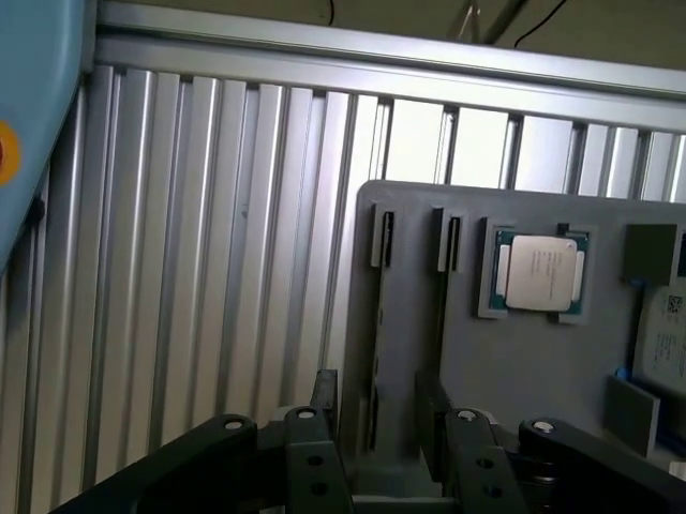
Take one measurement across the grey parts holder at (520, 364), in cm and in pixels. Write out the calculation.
True span: about 17.2 cm
Opposite edges: (348, 318), (631, 339)
Span in the image = sqrt((631 - 348)^2 + (339 - 318)^2) = 284 px
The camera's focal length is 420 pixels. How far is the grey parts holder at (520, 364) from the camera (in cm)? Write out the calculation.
Depth = focal length * true span / span in the image = 420 * 17.2 / 284 = 25.4 cm
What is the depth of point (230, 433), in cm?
9.6
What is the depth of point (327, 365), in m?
0.26
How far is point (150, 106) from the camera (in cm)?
25.1
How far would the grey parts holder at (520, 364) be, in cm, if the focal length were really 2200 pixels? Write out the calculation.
Depth = focal length * true span / span in the image = 2200 * 17.2 / 284 = 133.2 cm
